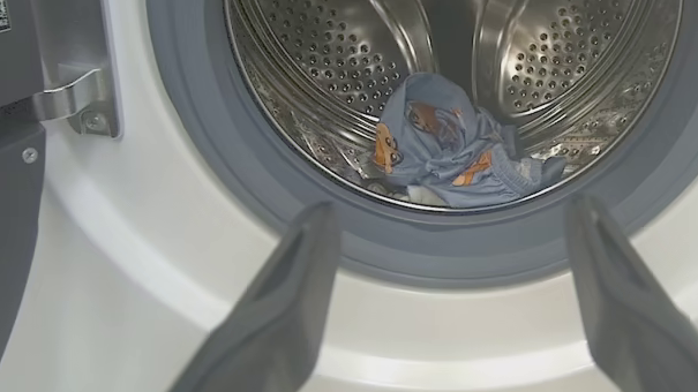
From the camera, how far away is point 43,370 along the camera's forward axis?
0.421 metres

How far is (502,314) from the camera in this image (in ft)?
1.252

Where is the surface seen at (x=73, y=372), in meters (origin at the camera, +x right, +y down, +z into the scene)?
(-0.174, 0.113, 0.418)

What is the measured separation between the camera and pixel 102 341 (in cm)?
39.8

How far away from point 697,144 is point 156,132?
12.00 inches

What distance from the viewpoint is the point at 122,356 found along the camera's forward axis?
1.324ft

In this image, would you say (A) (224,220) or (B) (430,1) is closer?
(A) (224,220)

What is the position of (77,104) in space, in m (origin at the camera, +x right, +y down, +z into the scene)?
(-0.131, -0.046, 0.299)

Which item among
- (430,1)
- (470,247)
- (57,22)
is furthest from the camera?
(430,1)

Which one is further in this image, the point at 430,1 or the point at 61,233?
the point at 430,1

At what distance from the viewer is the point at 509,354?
0.397 metres

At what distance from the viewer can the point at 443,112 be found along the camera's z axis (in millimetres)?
446

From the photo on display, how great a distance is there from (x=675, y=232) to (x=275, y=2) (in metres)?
0.426

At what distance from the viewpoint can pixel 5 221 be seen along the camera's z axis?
11.06 inches

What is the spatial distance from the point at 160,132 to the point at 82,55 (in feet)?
0.178

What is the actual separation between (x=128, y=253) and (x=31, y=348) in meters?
0.104

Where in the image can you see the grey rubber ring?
(185, 57)

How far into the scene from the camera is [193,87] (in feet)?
1.014
